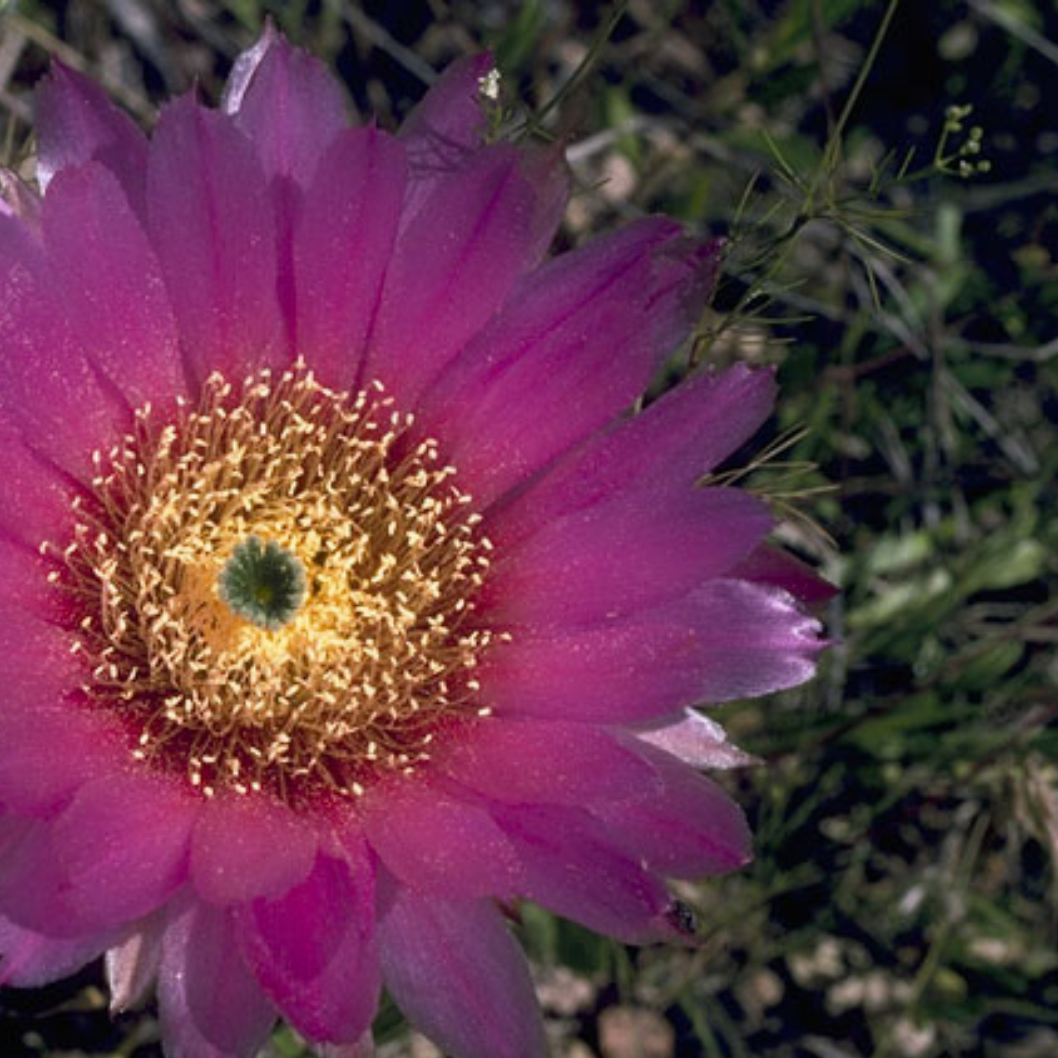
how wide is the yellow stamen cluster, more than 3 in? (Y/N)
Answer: N
